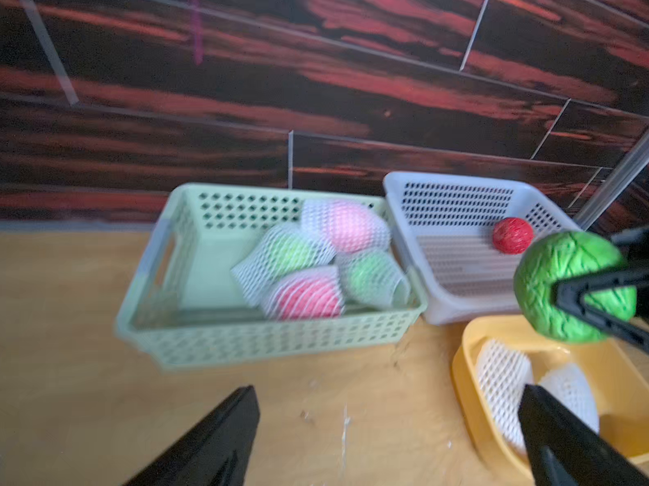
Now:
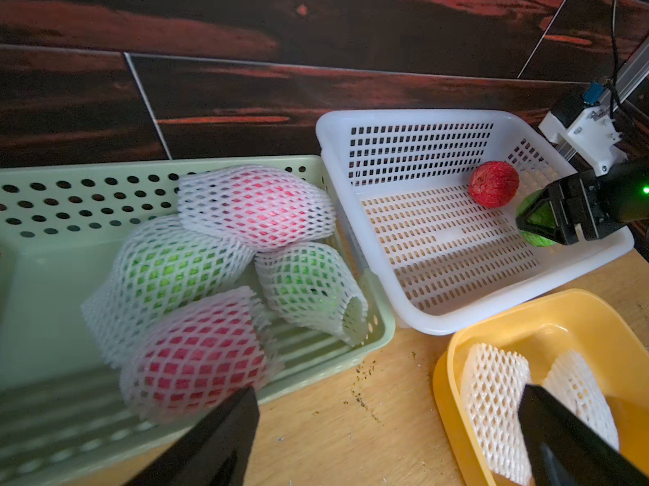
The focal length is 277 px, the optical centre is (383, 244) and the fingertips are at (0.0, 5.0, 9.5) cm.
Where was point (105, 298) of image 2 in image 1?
[250, 264]
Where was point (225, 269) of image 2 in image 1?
[320, 257]
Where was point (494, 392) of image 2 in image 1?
[498, 372]
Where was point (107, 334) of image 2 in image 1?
[249, 285]
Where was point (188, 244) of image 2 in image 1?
[303, 237]
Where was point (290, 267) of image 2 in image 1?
[360, 261]
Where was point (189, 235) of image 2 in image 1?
[303, 233]
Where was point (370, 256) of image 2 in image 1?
[414, 262]
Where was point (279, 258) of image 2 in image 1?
[353, 256]
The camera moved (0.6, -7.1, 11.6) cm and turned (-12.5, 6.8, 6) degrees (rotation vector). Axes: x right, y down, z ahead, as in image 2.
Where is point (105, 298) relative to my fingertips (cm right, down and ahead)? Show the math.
In image 1: (250, 264)
Lens distortion: small
With the camera's turn undone = (250, 264) rotated by (12.5, -6.8, -6) degrees = (206, 219)
Shift in x = 206 - 105 = 101 px
Pixels from centre = 206 - 383 = -177 px
Depth = (focal length * move right - pixels from centre * move ahead) / shift = (277 * 0.6 - (-177) * 11.6) / 101 = (166.2 - (-2053.2)) / 101 = 2219.4 / 101 = 22.0 cm
Right of the camera: about -22.2 cm
Down from the camera: about 4.0 cm
From the fingertips = (right, down, depth) - fingertips = (-22.2, 4.0, 22.0) - (0.0, 5.0, 9.5) = (-22.2, -1.0, 12.5) cm
Between the fingers? no
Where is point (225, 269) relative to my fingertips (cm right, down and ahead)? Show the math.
In image 1: (320, 257)
Lens distortion: small
With the camera's turn undone = (320, 257) rotated by (12.5, -6.8, -6) degrees = (282, 204)
Shift in y = 204 - 269 = -65 px
Pixels from centre = 204 - 244 = -40 px
Depth = (focal length * move down - pixels from centre * move ahead) / shift = (277 * (-7.1) - (-40) * 11.6) / (-65) = (-1966.7 - (-464)) / (-65) = -1502.7 / (-65) = 23.1 cm
Right of the camera: about -13.2 cm
Down from the camera: about 1.9 cm
From the fingertips = (right, down, depth) - fingertips = (-13.2, 1.9, 23.1) - (0.0, 5.0, 9.5) = (-13.2, -3.1, 13.6) cm
Between the fingers? no
